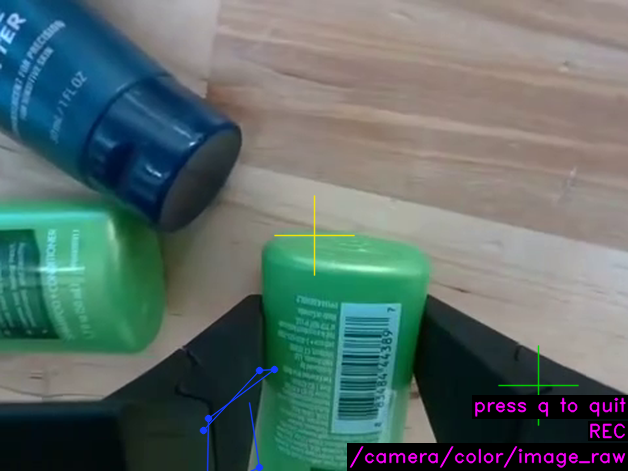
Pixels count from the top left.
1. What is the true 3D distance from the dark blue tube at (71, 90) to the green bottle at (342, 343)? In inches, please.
around 2.9 inches
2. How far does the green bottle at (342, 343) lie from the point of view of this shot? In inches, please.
around 3.3 inches
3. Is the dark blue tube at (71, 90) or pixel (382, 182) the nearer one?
the dark blue tube at (71, 90)
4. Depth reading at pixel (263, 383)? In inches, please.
around 3.7 inches
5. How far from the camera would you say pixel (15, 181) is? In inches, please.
around 4.4 inches
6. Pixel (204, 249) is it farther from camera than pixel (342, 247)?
yes
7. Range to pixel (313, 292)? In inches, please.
around 3.3 inches
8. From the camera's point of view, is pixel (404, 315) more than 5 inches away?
no
